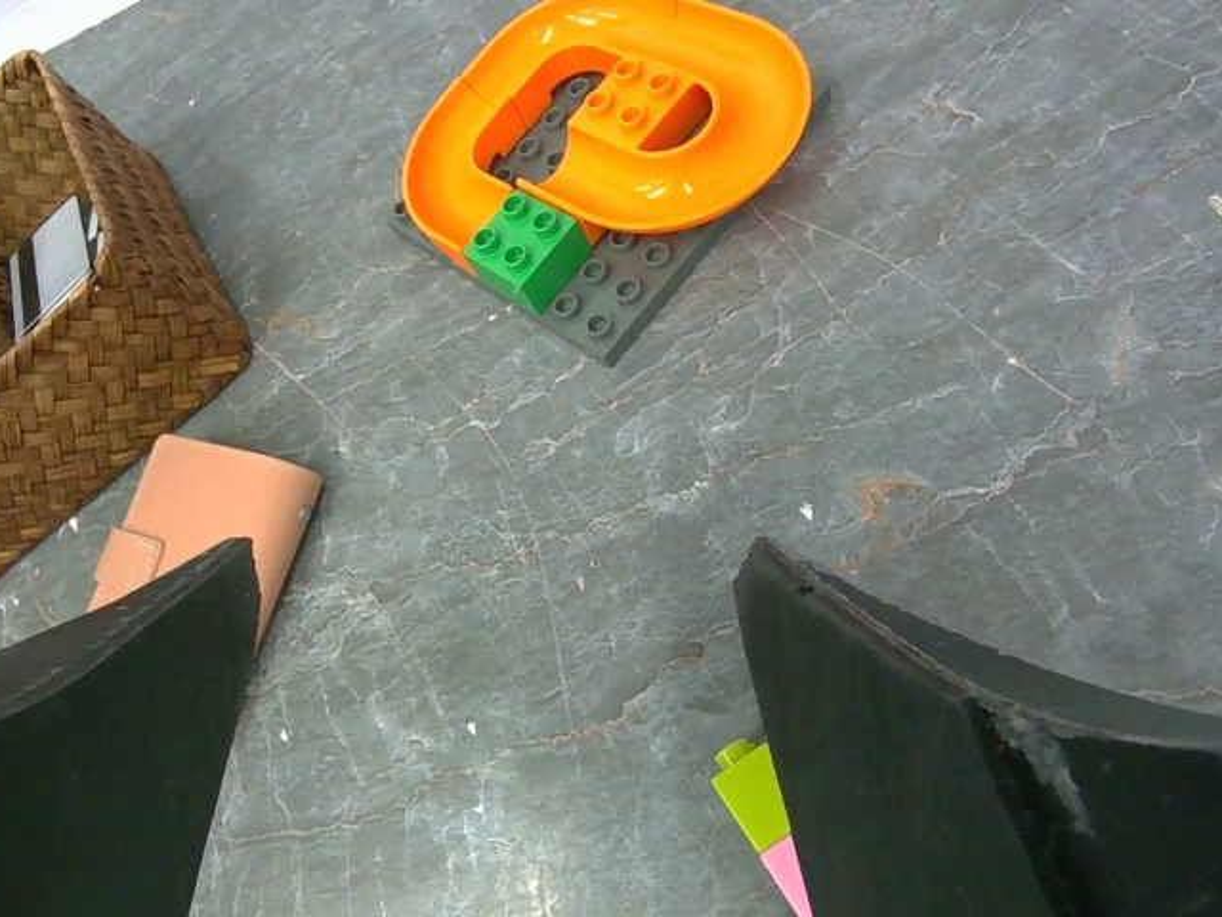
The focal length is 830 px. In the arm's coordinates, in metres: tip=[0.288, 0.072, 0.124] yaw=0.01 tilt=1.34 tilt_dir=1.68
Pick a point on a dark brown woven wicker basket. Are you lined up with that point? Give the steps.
Dark brown woven wicker basket: pixel (35, 415)
Spot straight below the gripper: (653, 667)
Offset right in the image ≈ -0.225 m
Offset up in the image ≈ 0.104 m
Image right, in the arm's axes = (cos(yaw), sin(yaw)) = (cos(0.01), sin(0.01)) = (1.000, 0.010)
Image up, in the arm's axes = (-sin(yaw), cos(yaw)) = (-0.010, 1.000)
Move = offset right * image right + offset up * image up = -0.225 * (1.000, 0.010) + 0.104 * (-0.010, 1.000) = (-0.226, 0.102) m
Target = tip + move = (0.288, 0.072) + (-0.226, 0.102) = (0.062, 0.174) m
Distance to move = sqrt((-0.226)^2 + 0.102^2) = 0.248 m
Lined up (within 0.02 m)? 0.248 >= 0.02, so no
